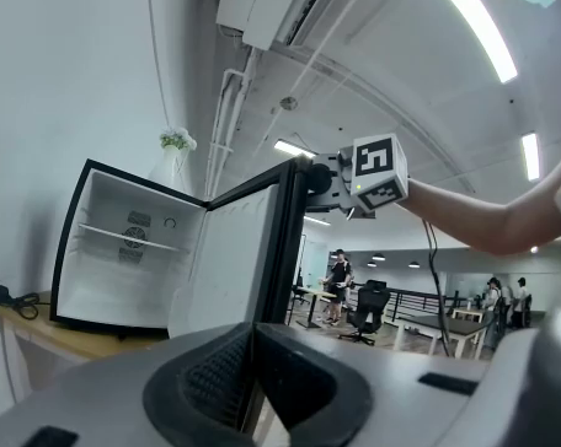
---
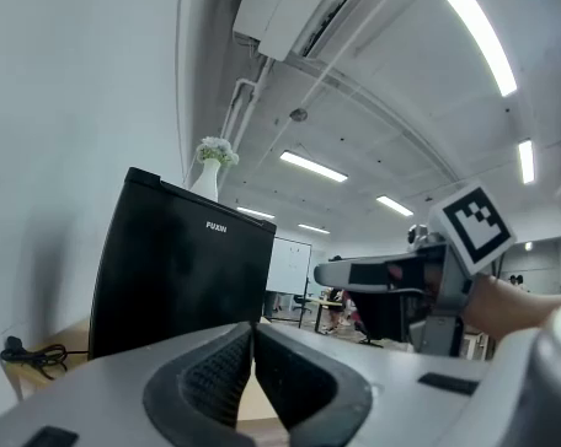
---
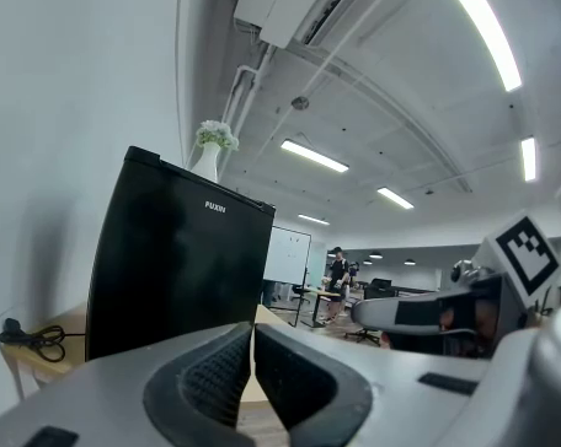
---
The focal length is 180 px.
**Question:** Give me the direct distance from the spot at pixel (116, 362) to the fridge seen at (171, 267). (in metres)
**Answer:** Around 0.33 m.

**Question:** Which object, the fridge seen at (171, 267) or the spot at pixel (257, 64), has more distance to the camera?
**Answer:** The spot at pixel (257, 64).

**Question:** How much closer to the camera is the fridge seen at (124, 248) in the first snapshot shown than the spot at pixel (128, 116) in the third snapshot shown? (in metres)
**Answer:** 0.11 m.

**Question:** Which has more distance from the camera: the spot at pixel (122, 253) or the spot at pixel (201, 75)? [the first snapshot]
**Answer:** The spot at pixel (201, 75).

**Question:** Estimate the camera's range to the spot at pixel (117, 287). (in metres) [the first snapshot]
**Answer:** Around 0.43 m.

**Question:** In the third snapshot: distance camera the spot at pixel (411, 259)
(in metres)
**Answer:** Around 5.06 m.

